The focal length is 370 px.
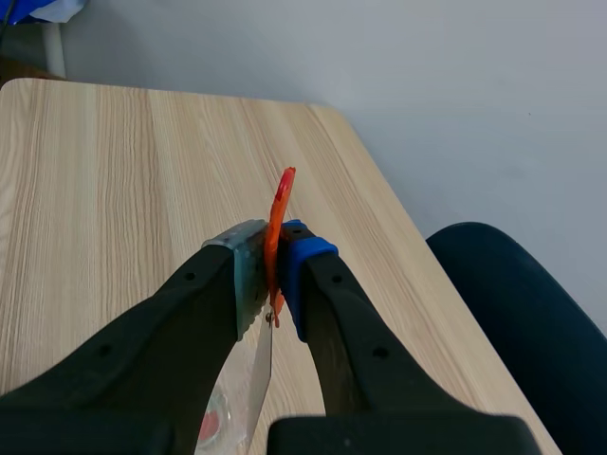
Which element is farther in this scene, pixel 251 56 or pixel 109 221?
pixel 251 56

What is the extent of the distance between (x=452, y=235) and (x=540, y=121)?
33.3 centimetres

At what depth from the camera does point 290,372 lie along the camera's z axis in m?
0.40

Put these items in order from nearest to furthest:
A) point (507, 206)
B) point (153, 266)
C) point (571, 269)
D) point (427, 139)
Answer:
point (153, 266), point (427, 139), point (507, 206), point (571, 269)

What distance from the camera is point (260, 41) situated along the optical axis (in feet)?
2.45

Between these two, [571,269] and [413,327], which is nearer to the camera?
[413,327]

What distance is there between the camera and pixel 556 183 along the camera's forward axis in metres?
0.79

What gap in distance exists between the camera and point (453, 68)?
2.292 ft

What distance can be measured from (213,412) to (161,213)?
25.9 cm

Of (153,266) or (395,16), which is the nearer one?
(153,266)

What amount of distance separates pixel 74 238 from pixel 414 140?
0.66 m

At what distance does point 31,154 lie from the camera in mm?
477

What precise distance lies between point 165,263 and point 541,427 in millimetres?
501

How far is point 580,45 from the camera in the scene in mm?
625

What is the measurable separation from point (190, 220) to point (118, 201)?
0.09m

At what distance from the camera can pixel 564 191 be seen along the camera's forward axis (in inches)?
31.49

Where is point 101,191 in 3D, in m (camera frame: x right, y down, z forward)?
(-0.270, -0.045, 0.477)

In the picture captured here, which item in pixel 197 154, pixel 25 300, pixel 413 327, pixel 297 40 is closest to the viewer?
pixel 25 300

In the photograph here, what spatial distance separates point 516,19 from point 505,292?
1.526ft

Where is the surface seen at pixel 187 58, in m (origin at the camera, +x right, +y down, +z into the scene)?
(-0.265, -0.364, 0.800)

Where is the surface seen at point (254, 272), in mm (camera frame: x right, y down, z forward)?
(-17, 15, 115)

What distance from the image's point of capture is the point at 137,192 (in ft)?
1.62

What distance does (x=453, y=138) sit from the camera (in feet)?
2.58
